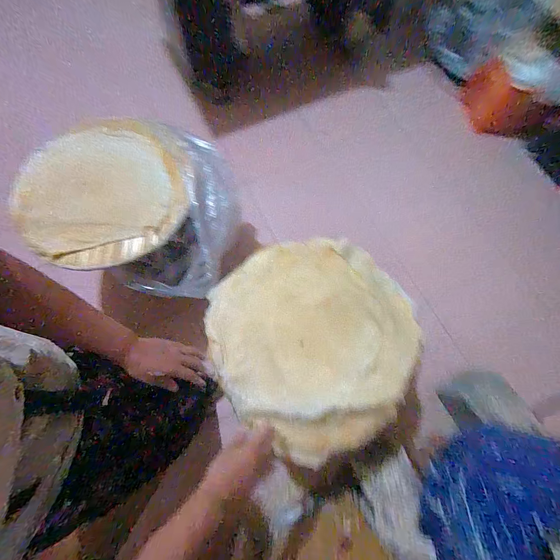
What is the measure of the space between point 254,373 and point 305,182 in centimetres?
64.9

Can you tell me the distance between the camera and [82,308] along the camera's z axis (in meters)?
0.422

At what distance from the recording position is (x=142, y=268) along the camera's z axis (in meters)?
0.791

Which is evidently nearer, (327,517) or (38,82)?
(38,82)

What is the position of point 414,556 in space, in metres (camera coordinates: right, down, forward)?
(0.343, 0.704, 0.692)

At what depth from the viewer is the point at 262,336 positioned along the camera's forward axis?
66.4 cm

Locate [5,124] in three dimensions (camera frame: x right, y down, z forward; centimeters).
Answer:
(-70.5, -39.9, 69.8)

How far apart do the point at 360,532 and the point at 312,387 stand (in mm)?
532

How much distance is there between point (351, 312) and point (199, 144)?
0.690 m

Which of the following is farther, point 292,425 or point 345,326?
point 345,326

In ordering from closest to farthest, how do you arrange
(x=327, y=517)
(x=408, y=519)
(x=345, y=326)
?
(x=345, y=326)
(x=408, y=519)
(x=327, y=517)

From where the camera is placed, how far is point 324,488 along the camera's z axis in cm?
91.2

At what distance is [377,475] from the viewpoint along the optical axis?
86.8cm

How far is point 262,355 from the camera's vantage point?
0.645 metres

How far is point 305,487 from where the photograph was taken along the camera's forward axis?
93.0 cm

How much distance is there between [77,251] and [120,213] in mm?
152

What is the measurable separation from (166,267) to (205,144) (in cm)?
40.8

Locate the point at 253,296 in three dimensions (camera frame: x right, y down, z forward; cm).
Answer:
(-6.9, 4.2, 70.3)

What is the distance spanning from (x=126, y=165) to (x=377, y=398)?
2.968 feet

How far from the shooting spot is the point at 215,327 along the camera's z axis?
663mm

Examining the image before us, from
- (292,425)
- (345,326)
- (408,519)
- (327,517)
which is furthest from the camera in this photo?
(327,517)

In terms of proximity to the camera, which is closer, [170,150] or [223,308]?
[223,308]

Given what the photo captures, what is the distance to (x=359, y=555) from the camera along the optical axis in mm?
736
